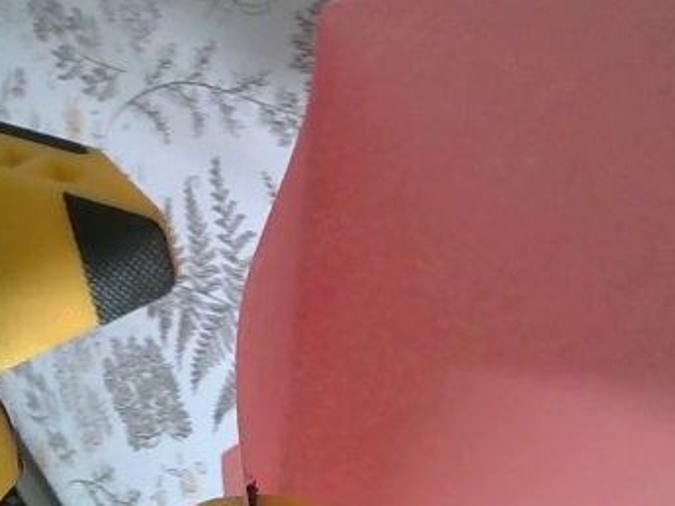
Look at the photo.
Between the paper @ (552, 266) and pixel (128, 258), how far is it? Tell me briefly.
=> 91 mm
Where along the depth axis is pixel (478, 356), counting from the camera? Tell me briefly.
=> 182 mm.
How far from pixel (443, 307) is pixel (359, 69)? Tell me briefly.
=> About 68 mm.
Work out how far the paper @ (552, 266) is from the camera's viewpoint. Tell me briefly.
=> The depth is 173 mm.
Please report the distance between the lens and pixel (359, 69). Tell me briefly.
=> Around 208 mm.
am i right that pixel (229, 47) is further from camera than pixel (443, 307)
Reply YES or NO.
=> YES
Work out how far pixel (349, 53) is from pixel (229, 47). Tell me briefly.
=> Close to 64 mm.
Distance between pixel (478, 356) and pixel (597, 10) please
Tell me briefly.
=> About 79 mm apart.
